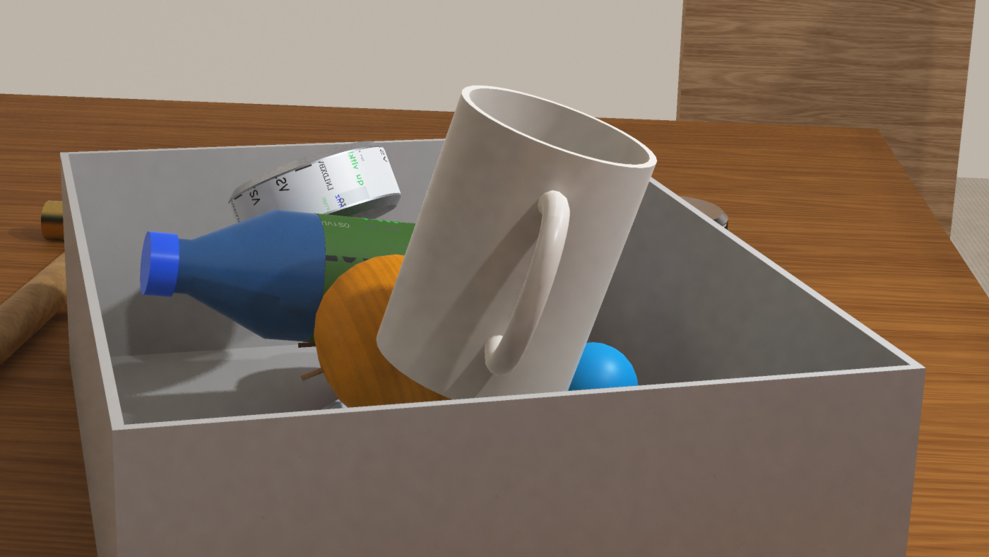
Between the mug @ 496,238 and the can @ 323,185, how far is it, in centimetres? 22.1
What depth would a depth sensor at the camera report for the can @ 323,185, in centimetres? 87.6
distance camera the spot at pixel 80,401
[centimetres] 86.6
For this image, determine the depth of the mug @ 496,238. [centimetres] 67.4
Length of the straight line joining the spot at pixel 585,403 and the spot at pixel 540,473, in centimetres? 3.0
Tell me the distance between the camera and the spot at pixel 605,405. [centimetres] 63.4
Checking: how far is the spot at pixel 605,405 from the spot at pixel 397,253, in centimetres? 23.4
